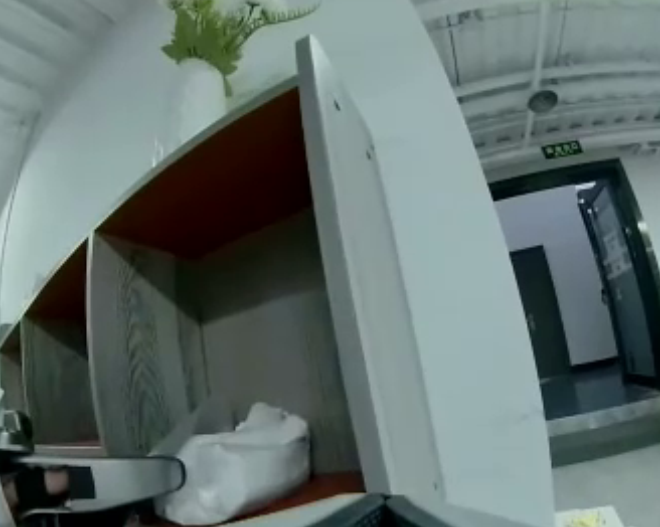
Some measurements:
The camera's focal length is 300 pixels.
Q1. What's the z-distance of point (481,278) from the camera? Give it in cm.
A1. About 22.6 cm

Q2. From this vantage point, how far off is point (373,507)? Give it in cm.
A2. About 7.8 cm

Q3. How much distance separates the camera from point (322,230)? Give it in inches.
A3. About 5.9 in

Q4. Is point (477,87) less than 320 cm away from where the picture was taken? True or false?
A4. True

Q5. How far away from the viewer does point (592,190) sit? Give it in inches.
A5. About 104.4 in

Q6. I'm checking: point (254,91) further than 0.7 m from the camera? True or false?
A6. False

